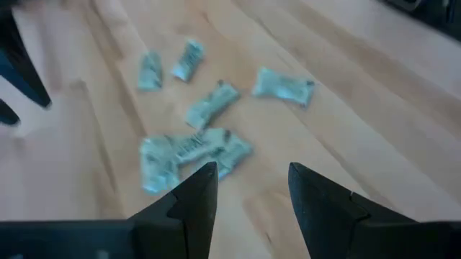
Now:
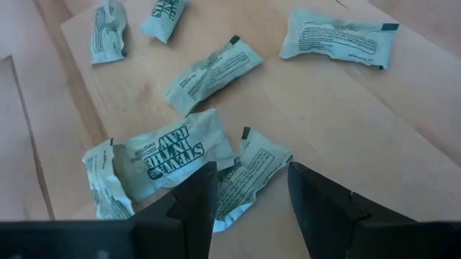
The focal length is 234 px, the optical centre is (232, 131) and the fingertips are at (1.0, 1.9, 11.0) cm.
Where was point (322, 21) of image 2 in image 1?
[275, 77]
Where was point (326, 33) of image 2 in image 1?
[277, 83]
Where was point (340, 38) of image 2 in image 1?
[283, 86]
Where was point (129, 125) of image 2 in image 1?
[160, 130]
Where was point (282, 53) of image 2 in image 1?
[252, 92]
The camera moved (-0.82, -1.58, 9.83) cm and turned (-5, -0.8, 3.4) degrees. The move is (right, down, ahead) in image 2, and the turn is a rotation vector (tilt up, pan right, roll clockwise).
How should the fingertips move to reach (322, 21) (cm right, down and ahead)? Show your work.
In image 1: (275, 77)
Lens distortion: small
Corrected for the turn = (275, 77) rotated by (5, 0.8, -3.4) degrees = (276, 52)
Parallax in x = 276 − 322 = -46 px
Pixels from centre = 276 − 232 = 44 px
Depth = (focal length × move right − pixels from centre × move ahead) ÷ parallax = (234 × (-0.82) − 44 × 9.83) ÷ (-46) = (-191.88 − 432.52) ÷ (-46) = -624.4 ÷ (-46) = 13.6 cm
Right of the camera = (x − centre x) × depth ÷ focal length = (322 − 232) × 13.6 ÷ 234 = 5.2 cm
Down from the camera = (y − centre y) × depth ÷ focal length = (21 − 131) × 13.6 ÷ 234 = -6.4 cm
From the fingertips = (right, down, depth) − fingertips = (5.2, -6.4, 13.6) − (1.0, 1.9, 11.0) = (4.2, -8.3, 2.6) cm
If I closed now, would that point be between the fingertips? no
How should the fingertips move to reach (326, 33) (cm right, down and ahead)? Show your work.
In image 1: (277, 83)
Lens distortion: small
Corrected for the turn = (277, 83) rotated by (5, 0.8, -3.4) degrees = (278, 58)
Parallax in x = 278 − 326 = -48 px
Pixels from centre = 278 − 232 = 46 px
Depth = (focal length × move right − pixels from centre × move ahead) ÷ parallax = (234 × (-0.82) − 46 × 9.83) ÷ (-48) = (-191.88 − 452.18) ÷ (-48) = -644.06 ÷ (-48) = 13.4 cm
Right of the camera = (x − centre x) × depth ÷ focal length = (326 − 232) × 13.4 ÷ 234 = 5.4 cm
Down from the camera = (y − centre y) × depth ÷ focal length = (33 − 131) × 13.4 ÷ 234 = -5.6 cm
From the fingertips = (right, down, depth) − fingertips = (5.4, -5.6, 13.4) − (1.0, 1.9, 11.0) = (4.4, -7.5, 2.4) cm
If I closed now, would that point be between the fingertips? no
